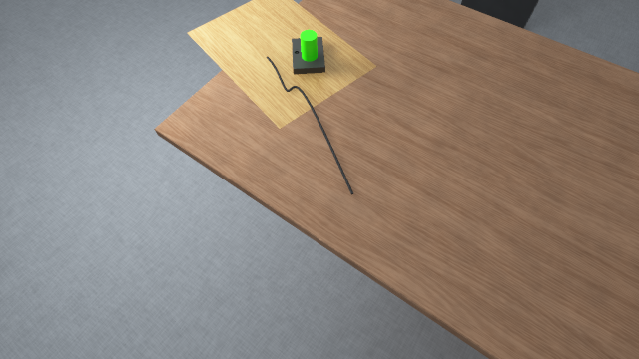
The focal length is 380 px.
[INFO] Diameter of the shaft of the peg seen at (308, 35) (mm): 42 millimetres
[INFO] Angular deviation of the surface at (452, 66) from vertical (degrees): 90 deg
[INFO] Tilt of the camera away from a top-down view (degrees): 30 deg
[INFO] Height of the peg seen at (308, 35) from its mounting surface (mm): 66 millimetres
